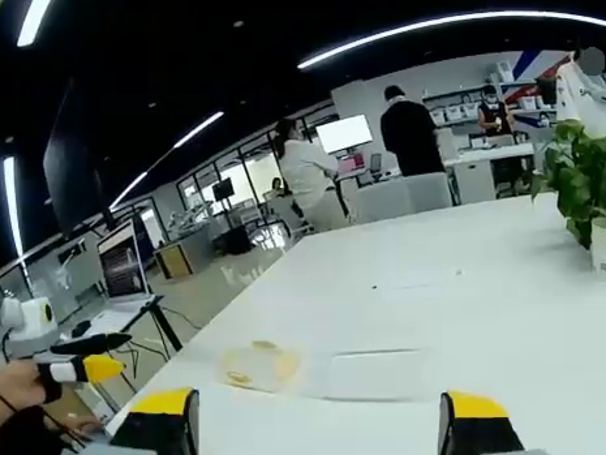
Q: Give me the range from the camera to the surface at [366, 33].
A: About 277.4 cm
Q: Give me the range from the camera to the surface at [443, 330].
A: About 40.2 cm
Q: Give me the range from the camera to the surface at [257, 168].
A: About 519.3 cm
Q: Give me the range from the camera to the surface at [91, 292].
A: About 444.2 cm
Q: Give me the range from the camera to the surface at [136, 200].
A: About 518.7 cm
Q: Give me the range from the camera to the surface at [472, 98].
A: About 350.8 cm
